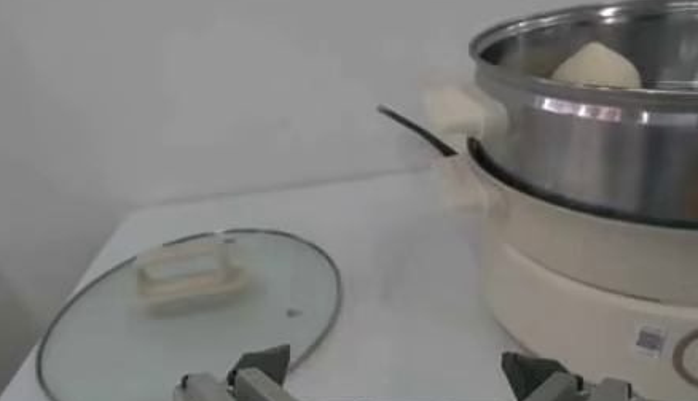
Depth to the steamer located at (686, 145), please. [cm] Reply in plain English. I'd say 25.6 cm.
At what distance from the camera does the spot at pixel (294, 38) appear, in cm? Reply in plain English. I'd say 63.6 cm.
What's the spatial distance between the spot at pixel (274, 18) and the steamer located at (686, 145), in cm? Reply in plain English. I get 48.4 cm.
